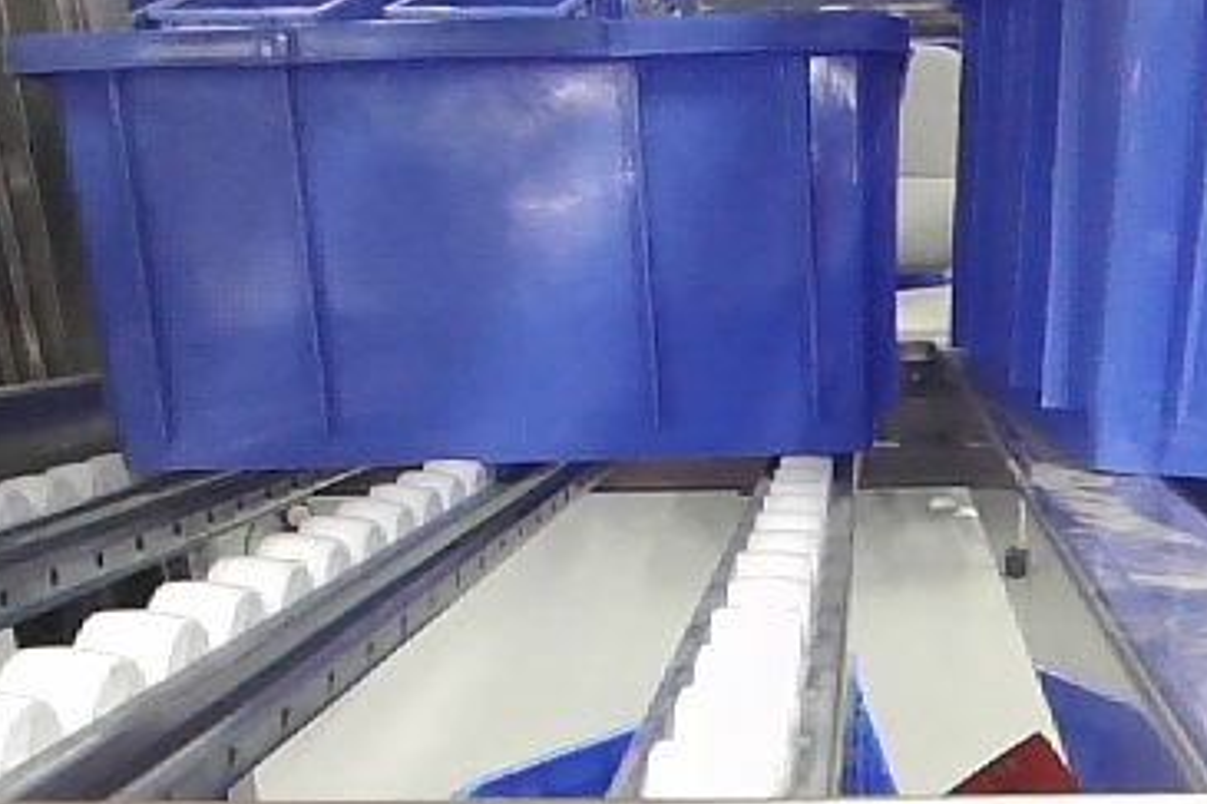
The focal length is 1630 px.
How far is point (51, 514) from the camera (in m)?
0.609
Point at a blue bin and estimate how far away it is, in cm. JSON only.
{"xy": [517, 236], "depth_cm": 65.3}
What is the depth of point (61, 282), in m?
0.839
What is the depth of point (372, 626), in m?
0.493
